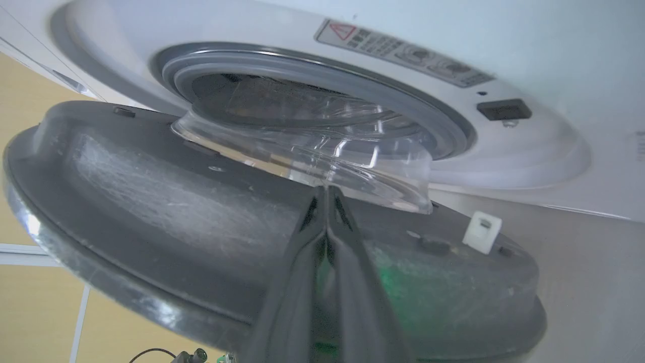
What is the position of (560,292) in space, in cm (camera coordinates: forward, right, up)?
(43.1, 43.5, -20.8)

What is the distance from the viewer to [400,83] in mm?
140

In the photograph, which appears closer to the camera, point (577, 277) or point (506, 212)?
point (577, 277)

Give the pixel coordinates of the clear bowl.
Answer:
[313, 146]

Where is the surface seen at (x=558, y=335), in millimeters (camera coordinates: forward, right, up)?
(421, 426, -283)

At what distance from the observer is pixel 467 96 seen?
0.14 metres

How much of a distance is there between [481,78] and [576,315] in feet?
1.82

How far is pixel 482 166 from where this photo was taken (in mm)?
288

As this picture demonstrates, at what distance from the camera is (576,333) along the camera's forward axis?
401mm

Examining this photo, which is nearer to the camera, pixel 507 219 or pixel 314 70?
pixel 314 70

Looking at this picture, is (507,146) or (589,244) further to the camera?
(589,244)

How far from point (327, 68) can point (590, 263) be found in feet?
1.88

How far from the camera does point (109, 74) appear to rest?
10.04 inches

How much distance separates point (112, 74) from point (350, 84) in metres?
0.27

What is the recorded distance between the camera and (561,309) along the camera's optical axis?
0.42m

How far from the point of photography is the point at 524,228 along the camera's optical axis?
489 mm

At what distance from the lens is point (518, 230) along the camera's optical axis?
0.50 metres
